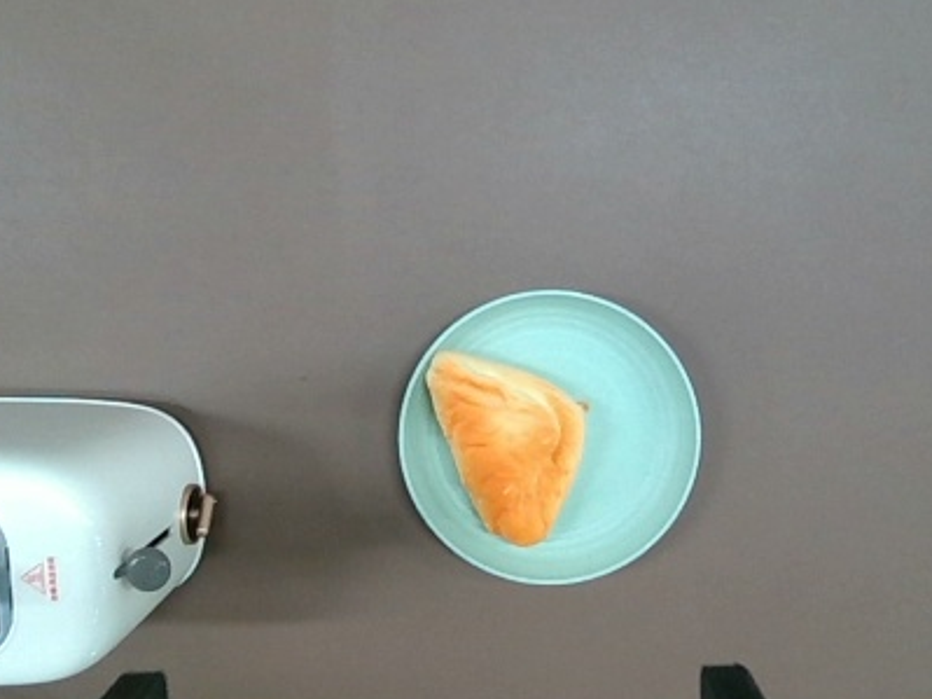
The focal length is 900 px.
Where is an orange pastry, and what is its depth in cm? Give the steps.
Position in the image: (515, 431)
Edge pixels: (474, 505), (519, 370)
Apparent span = √((519 − 474)² + (505 − 370)²) = 142 px
Real span ≈ 9.5 cm
Depth = focal length × real span / apparent span = 900 × 9.5 / 142 = 60.2 cm
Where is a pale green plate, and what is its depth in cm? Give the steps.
Position in the image: (587, 344)
Edge pixels: (400, 437), (699, 437)
Apparent span = 699 − 400 = 299 px
Real span ≈ 20.0 cm
Depth = focal length × real span / apparent span = 900 × 20.0 / 299 = 60.2 cm
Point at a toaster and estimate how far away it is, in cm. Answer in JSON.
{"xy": [87, 489], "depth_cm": 47.7}
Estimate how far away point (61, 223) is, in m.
0.606
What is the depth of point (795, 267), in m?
0.602
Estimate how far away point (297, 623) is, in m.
0.641
